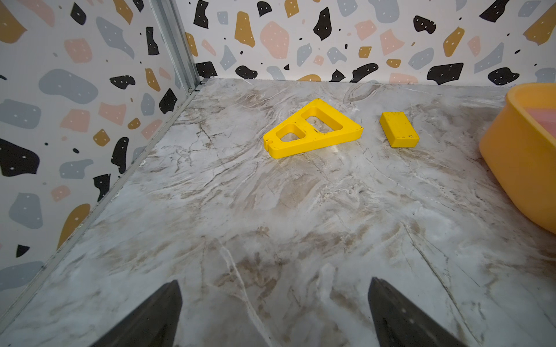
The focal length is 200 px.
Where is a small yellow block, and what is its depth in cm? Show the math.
Pixel: (402, 136)
Edge pixels: (386, 136), (410, 124)
Apparent span = √((410 - 386)² + (136 - 124)²) = 27 px
True span ≈ 3.5 cm
Distance = focal length · true span / apparent span = 200 · 3.5 / 27 = 25.9 cm
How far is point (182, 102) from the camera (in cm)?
45.3
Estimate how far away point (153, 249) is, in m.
0.189
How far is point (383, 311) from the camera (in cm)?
8.2
